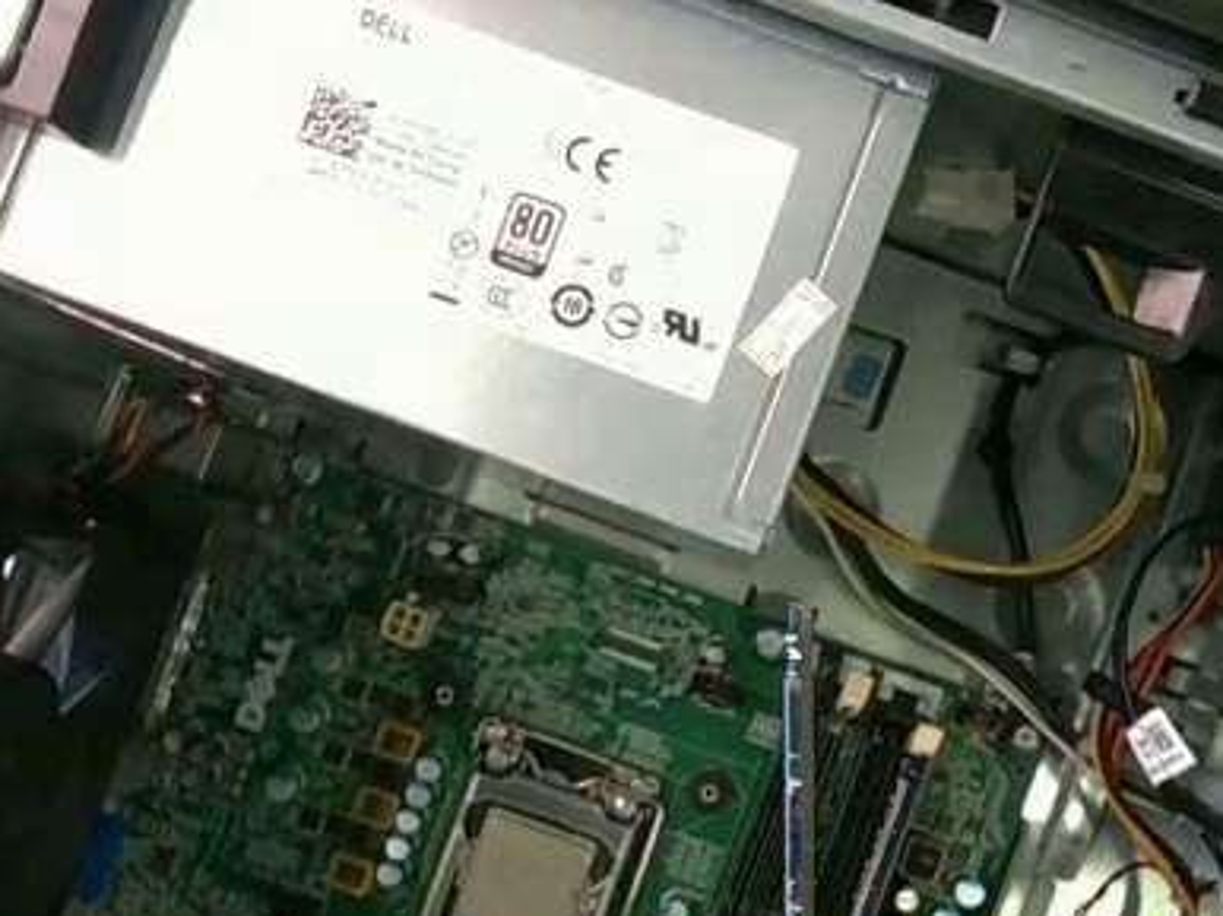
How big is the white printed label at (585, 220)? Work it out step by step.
Physical size ≈ 7.6 cm
Edges: (294, 119), (755, 279)
Size in the image = √((755 - 294)² + (279 - 119)²) = 488 px
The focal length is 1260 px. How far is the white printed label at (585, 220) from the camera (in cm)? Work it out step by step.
Distance from the camera = focal length · physical size / size in the image = 1260 · 7.6 / 488 = 19.6 cm
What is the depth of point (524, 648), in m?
0.334
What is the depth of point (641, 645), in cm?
33.5
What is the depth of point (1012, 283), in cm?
19.6
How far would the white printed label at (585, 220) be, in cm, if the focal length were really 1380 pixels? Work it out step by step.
Distance from the camera = focal length · physical size / size in the image = 1380 · 7.6 / 488 = 21.5 cm
